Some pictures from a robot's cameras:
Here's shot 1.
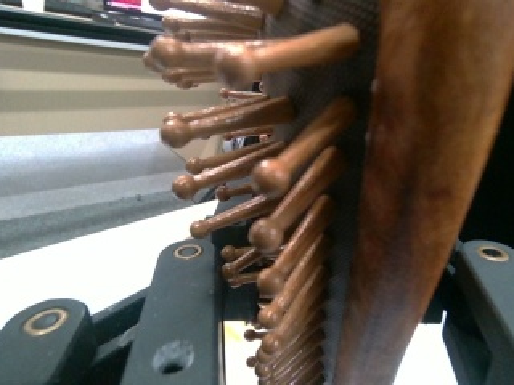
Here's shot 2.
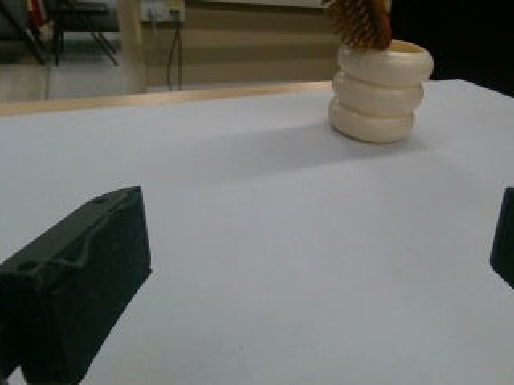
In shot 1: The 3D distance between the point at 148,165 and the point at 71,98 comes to sixty-seven centimetres.
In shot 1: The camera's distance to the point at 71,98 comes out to one hundred thirty-seven centimetres.
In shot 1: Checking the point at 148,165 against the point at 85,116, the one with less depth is the point at 85,116.
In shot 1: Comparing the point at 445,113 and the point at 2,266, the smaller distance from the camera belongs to the point at 445,113.
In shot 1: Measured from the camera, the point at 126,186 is one hundred seventy-eight centimetres away.
